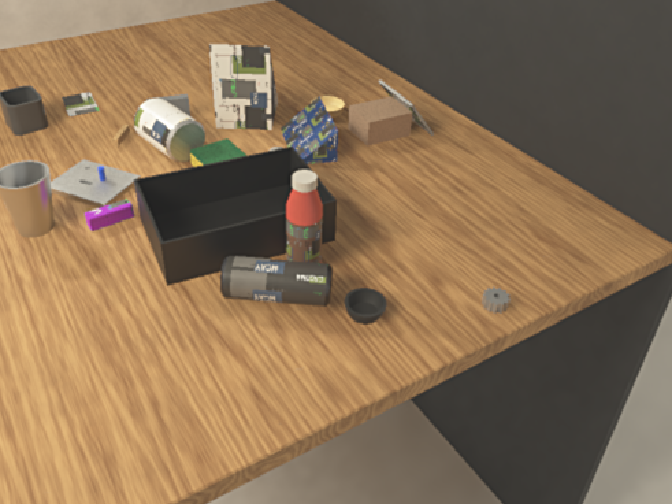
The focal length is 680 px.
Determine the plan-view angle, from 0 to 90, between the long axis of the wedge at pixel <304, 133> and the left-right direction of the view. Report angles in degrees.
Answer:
75
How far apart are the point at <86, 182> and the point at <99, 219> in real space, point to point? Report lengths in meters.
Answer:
0.121
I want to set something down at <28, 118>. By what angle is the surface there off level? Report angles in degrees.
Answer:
90
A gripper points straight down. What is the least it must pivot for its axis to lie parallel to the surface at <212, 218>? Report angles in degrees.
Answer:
90
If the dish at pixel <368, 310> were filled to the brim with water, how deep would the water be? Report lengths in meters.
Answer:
0.017
